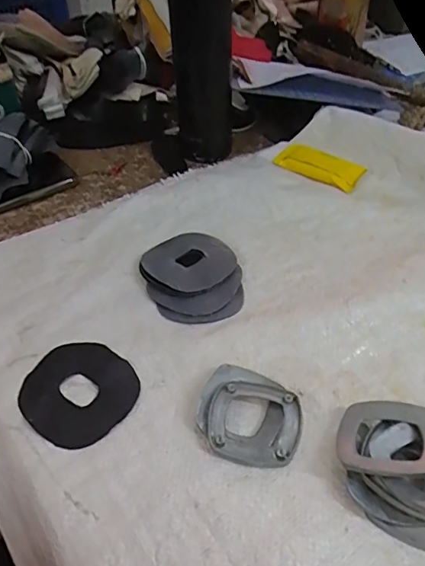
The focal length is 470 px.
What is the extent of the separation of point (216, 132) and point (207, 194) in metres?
0.098

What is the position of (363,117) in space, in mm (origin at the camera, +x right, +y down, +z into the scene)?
(186, -204, 579)

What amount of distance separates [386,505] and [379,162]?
1.326ft

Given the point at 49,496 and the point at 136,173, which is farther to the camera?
the point at 136,173

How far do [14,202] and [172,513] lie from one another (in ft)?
1.224

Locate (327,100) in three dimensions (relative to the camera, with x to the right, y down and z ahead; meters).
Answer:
(0.145, -0.230, 0.595)

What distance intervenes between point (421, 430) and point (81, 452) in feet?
0.721

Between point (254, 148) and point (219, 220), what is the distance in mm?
172

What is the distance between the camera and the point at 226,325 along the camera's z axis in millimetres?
388

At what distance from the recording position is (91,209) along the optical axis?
51.6 centimetres

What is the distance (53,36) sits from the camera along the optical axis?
731 millimetres

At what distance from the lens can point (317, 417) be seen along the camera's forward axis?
0.334 metres

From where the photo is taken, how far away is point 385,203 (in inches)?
20.45

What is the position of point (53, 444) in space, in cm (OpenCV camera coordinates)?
(-10.5, 10.7, 31.2)

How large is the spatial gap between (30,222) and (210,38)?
0.277 m

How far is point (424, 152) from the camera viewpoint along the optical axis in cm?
53.4

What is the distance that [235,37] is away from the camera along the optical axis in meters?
0.678

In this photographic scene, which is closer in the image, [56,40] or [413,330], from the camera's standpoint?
[413,330]

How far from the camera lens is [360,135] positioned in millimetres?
575

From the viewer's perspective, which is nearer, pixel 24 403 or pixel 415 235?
pixel 24 403

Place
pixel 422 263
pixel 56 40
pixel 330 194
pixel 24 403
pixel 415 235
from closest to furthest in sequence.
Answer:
pixel 24 403 → pixel 422 263 → pixel 415 235 → pixel 330 194 → pixel 56 40

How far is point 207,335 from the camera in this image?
1.250 feet

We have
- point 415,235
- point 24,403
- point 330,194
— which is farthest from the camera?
point 330,194
